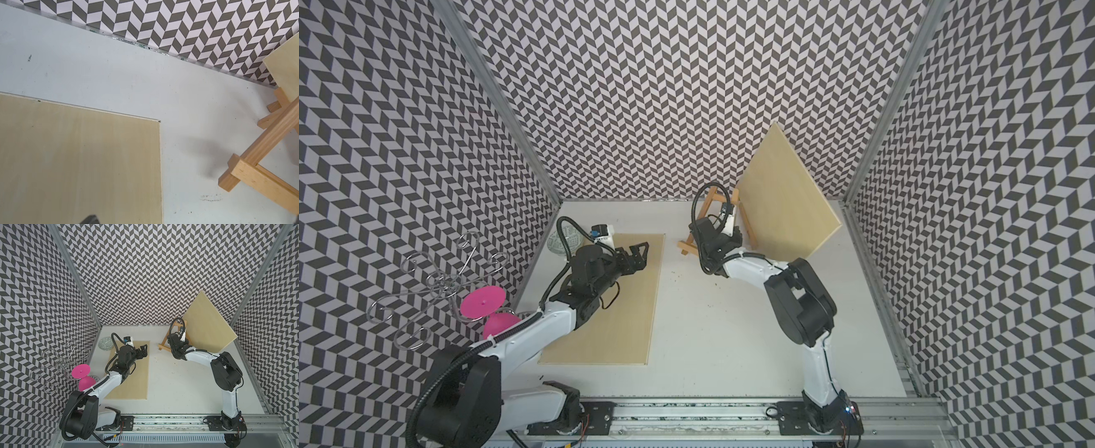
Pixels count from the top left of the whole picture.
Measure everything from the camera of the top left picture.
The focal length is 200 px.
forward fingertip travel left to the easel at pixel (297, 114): 16.3 cm
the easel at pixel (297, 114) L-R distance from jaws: 14.9 cm right
